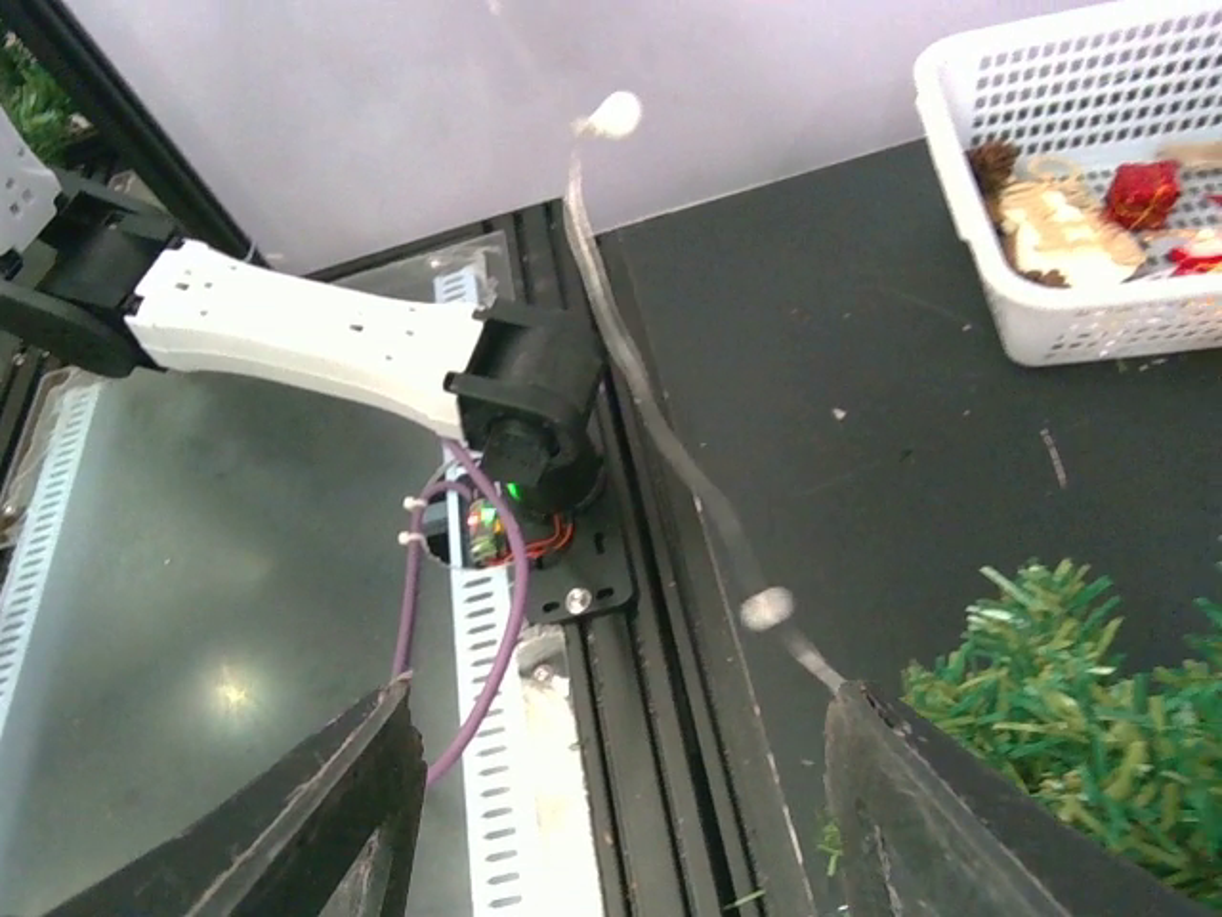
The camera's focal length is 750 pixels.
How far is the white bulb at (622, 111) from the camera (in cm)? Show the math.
Real size ≈ 4.6 cm
Edges: (596, 135), (638, 98)
Apparent size = √((638 - 596)² + (135 - 98)²) = 56 px
Depth = focal length · real size / apparent size = 750 · 4.6 / 56 = 61.6 cm
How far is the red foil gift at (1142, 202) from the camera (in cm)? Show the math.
Real size ≈ 4.3 cm
Edges: (1142, 165), (1142, 230)
Apparent size = 230 - 165 = 65 px
Depth = focal length · real size / apparent size = 750 · 4.3 / 65 = 49.6 cm
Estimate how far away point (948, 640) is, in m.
0.410
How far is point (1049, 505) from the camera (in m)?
0.438
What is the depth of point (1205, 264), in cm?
48.1
